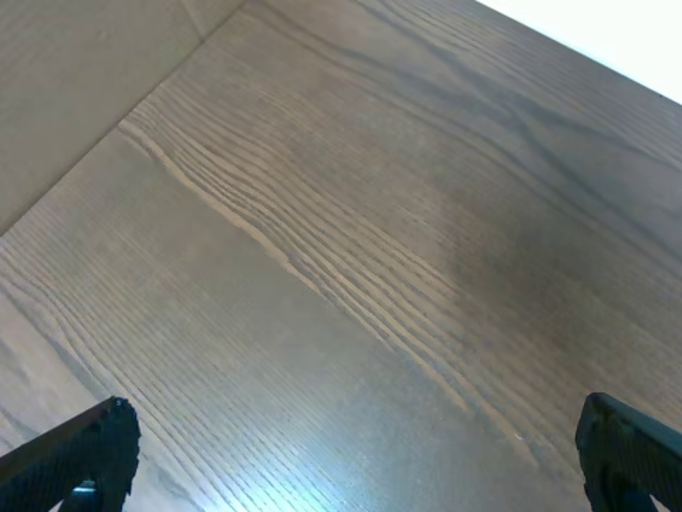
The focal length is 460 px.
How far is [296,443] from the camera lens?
1.219ft

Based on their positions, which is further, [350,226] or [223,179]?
[223,179]

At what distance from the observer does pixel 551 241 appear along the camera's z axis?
402 mm

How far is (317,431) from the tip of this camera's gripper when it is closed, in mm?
298

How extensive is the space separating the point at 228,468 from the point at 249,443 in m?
0.025

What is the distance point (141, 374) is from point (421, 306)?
25.1 cm

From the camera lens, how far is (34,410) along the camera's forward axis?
40.4 cm

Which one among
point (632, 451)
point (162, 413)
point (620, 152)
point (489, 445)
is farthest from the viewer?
point (620, 152)

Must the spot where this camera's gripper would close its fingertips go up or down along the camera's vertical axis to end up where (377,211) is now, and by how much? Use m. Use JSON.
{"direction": "up", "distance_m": 0.075}

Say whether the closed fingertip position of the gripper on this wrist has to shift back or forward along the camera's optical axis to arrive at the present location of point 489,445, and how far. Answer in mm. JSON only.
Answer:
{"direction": "forward", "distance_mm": 260}

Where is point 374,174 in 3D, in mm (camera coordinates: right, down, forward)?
(32, -78, 443)

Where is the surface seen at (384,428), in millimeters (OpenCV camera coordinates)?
(35, 138, 368)

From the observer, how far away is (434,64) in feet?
1.562

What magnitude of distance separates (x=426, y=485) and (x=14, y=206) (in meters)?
0.468

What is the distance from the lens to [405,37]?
0.492 metres

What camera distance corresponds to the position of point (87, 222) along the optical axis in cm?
46.0

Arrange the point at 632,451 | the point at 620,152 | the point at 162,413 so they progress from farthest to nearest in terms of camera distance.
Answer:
the point at 620,152 > the point at 162,413 > the point at 632,451

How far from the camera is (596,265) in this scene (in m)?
0.391

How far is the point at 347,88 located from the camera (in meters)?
0.479

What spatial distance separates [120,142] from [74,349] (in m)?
0.215

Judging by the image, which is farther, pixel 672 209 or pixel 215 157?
pixel 215 157

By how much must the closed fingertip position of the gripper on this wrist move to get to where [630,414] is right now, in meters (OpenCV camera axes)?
(0.050, -0.006, -0.017)

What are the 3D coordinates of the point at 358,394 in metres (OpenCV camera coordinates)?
(0.015, 0.114, 0.378)

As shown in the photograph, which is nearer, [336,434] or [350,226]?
[336,434]

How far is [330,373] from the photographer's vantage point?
1.268 ft

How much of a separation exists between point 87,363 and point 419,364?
0.965ft

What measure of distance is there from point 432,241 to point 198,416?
0.826ft
